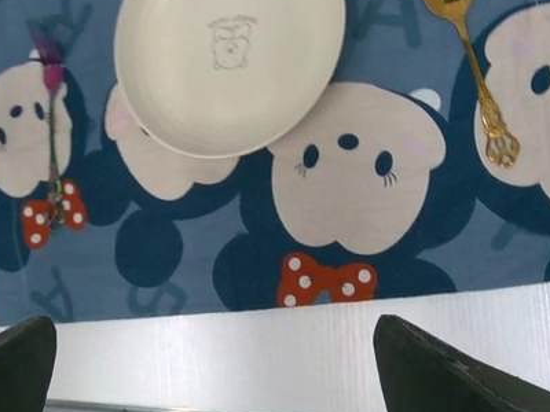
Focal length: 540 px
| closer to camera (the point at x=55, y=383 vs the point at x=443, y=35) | the point at x=443, y=35 |
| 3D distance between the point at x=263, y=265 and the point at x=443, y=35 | 219mm |
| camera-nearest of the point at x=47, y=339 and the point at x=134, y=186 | the point at x=47, y=339 |
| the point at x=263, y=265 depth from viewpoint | 445mm |
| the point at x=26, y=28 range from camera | 539mm |
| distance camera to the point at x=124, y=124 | 494mm |
